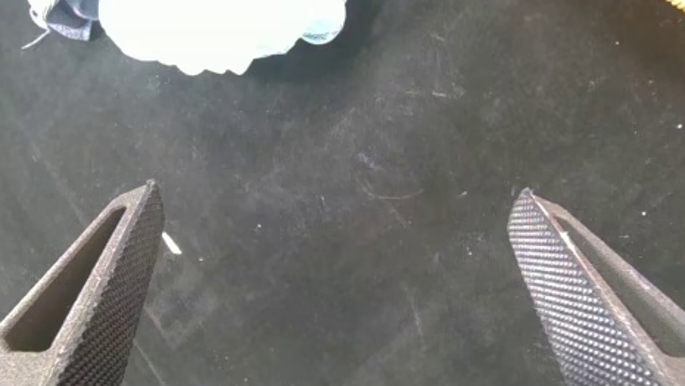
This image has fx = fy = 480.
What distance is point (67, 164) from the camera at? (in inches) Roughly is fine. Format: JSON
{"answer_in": 13}
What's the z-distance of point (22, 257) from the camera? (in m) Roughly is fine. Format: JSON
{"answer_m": 0.33}
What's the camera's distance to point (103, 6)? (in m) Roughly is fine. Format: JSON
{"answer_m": 0.24}
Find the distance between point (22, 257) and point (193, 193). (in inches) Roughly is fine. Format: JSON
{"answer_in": 6}
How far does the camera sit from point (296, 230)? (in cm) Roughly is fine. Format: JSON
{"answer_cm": 27}
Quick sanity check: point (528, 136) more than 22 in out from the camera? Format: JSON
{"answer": false}
